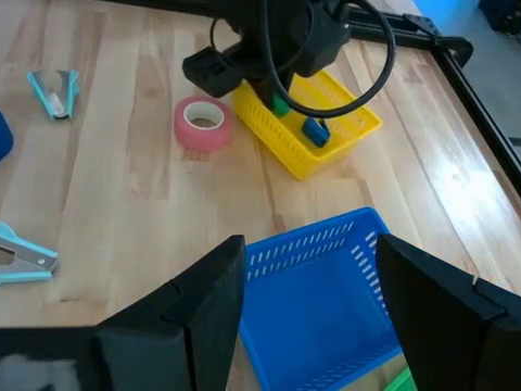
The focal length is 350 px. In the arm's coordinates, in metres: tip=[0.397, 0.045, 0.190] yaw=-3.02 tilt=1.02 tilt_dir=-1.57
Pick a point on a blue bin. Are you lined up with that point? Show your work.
Blue bin: at (315, 293)
Spot straight below the gripper: (256, 363)
Gap right in the picture: about 0.055 m
Gap up in the picture: about 0.069 m
Picture right, in the arm's axes = (cos(yaw), sin(yaw)) = (cos(-3.02), sin(-3.02)) = (-0.993, -0.121)
Picture up, in the arm's axes = (-sin(yaw), cos(yaw)) = (0.121, -0.993)
Move = gap right * picture right + gap up * picture up = 0.055 * (-0.993, -0.121) + 0.069 * (0.121, -0.993) = (-0.046, -0.075) m
New position = tip + move = (0.397, 0.045) + (-0.046, -0.075) = (0.351, -0.030) m
Length of the move = sqrt((-0.046)^2 + (-0.075)^2) = 0.088 m
Lined up (within 0.02 m)? 0.088 >= 0.02, so no
